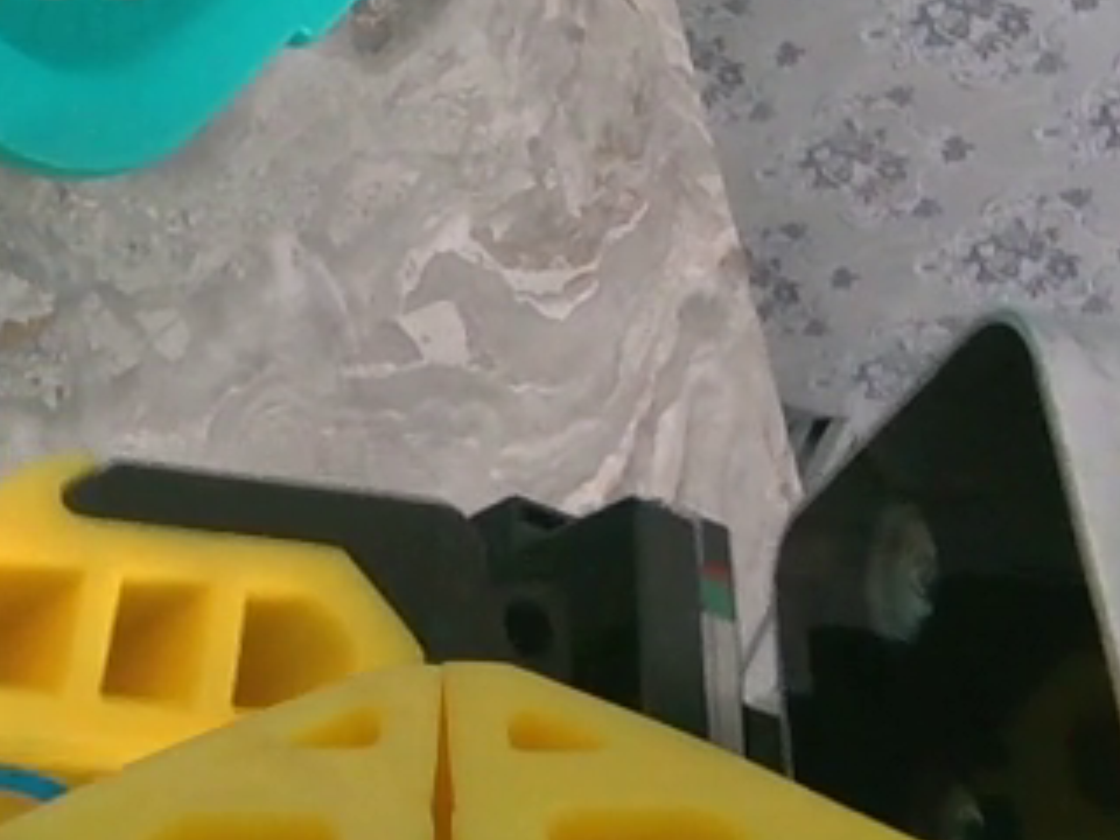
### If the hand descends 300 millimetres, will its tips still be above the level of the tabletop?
nope

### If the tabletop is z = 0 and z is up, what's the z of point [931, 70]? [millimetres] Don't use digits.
seventy-four millimetres

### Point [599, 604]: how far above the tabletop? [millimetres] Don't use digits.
one hundred sixty-five millimetres

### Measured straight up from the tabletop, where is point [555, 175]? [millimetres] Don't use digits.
zero millimetres

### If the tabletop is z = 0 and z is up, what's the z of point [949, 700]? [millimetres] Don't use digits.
two hundred four millimetres

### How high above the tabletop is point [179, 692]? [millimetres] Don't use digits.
one hundred forty-four millimetres

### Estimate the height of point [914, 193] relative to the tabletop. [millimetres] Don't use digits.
fifty-five millimetres

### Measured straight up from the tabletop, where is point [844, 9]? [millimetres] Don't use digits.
forty-two millimetres

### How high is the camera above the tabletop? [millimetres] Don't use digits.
two hundred thirty-two millimetres

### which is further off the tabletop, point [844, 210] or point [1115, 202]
point [1115, 202]

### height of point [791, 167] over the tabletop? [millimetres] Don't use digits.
zero millimetres

